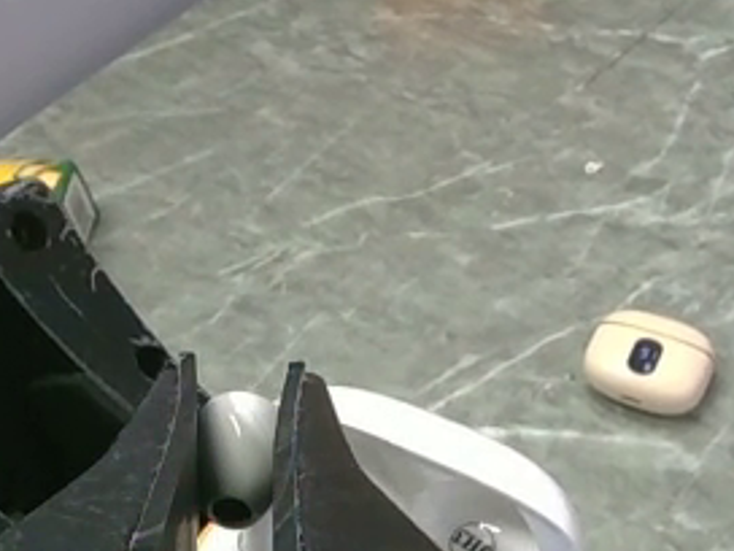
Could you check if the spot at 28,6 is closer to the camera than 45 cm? No.
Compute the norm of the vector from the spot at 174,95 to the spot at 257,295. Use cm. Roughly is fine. 19
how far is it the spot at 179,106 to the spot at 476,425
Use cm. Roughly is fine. 31
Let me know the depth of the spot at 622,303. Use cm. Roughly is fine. 53
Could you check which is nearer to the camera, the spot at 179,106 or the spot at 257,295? spot at 257,295
